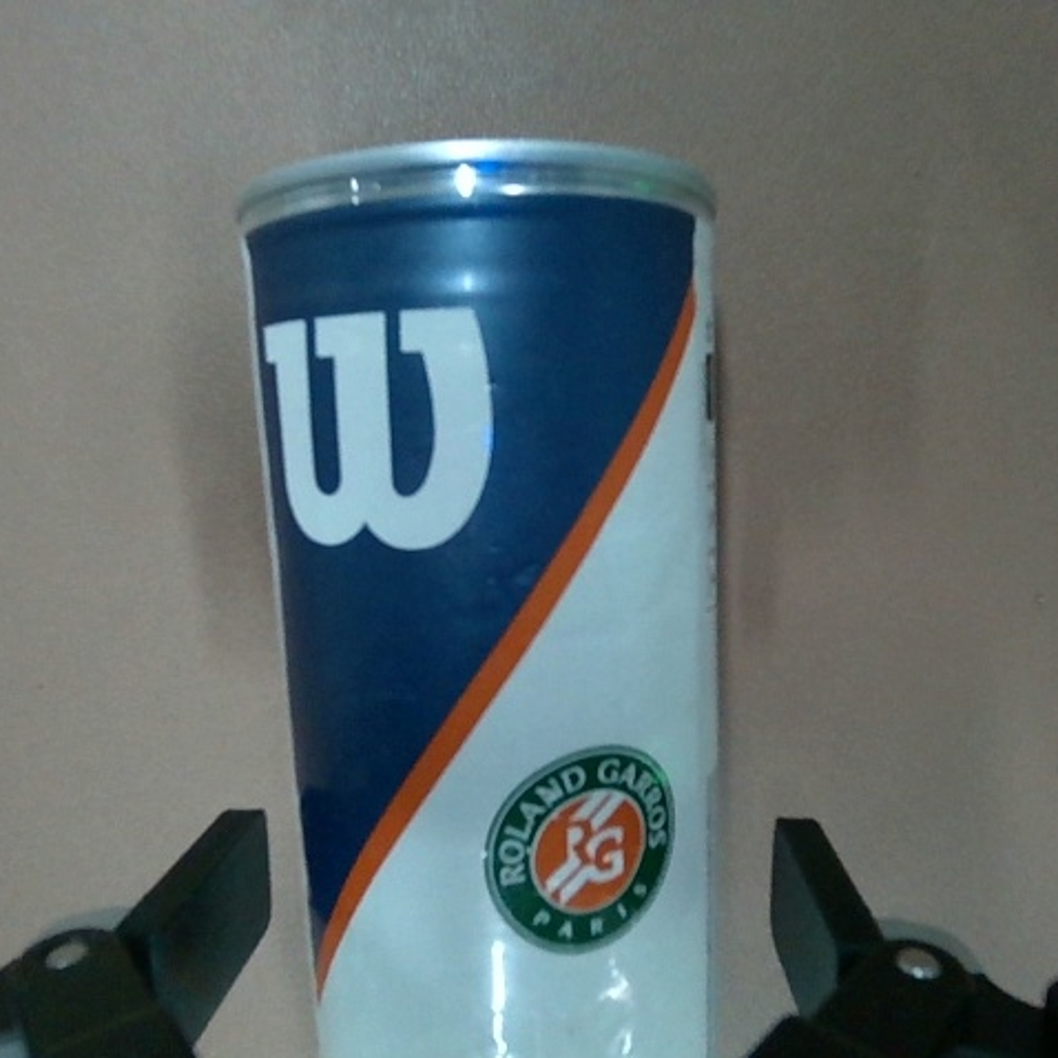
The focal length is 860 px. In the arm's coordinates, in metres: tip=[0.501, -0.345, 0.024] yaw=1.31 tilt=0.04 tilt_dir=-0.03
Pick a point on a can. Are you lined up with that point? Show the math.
Can: at (492, 552)
Where the gripper would land: (521, 865)
Error right in the image ≈ 0.001 m
Error up in the image ≈ 0.067 m
Image right, in the arm's axes = (cos(yaw), sin(yaw)) = (cos(1.31), sin(1.31)) = (0.258, 0.966)
Image up, in the arm's axes = (-sin(yaw), cos(yaw)) = (-0.966, 0.258)
Move = error right · image right + error up · image up = 0.001 · (0.258, 0.966) + 0.067 · (-0.966, 0.258) = (-0.064, 0.018) m
Goal = tip + move = (0.501, -0.345) + (-0.064, 0.018) = (0.437, -0.327) m
Distance to move = √((-0.064)² + 0.018²) = 0.066 m
Lined up (within 0.02 m)? 0.066 ≥ 0.02, so no
